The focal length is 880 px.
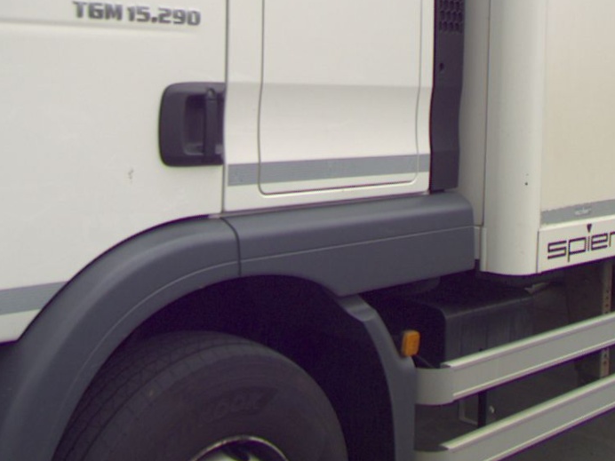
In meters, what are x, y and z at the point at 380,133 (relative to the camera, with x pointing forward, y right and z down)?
(2.43, 0.20, -0.26)

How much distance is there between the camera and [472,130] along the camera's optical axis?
2.79 metres

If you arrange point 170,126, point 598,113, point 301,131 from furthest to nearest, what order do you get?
point 598,113 > point 301,131 > point 170,126

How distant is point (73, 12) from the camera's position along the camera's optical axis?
1.67 meters

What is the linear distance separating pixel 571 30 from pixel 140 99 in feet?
5.26

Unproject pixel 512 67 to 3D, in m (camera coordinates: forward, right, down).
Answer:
(2.69, 0.62, -0.48)

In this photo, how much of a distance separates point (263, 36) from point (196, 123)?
246 millimetres

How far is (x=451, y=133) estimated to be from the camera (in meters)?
2.70

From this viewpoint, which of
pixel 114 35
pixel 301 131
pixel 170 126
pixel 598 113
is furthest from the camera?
pixel 598 113

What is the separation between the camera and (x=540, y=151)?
8.98 feet

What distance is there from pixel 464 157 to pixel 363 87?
57cm

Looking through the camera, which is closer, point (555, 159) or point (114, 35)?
point (114, 35)

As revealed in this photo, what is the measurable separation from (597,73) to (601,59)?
0.16 feet

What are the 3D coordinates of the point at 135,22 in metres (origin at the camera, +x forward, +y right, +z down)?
(1.79, -0.36, -0.41)

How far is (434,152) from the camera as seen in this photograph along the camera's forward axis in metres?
2.52

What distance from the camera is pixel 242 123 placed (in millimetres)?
2103

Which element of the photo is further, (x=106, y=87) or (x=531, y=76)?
(x=531, y=76)

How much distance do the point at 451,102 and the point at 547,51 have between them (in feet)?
1.24

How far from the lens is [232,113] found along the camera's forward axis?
195 cm

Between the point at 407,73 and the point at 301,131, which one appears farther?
the point at 407,73

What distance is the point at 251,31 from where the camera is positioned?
2.02 m

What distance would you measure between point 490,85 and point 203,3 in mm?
1154

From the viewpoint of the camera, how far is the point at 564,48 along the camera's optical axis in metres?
2.78
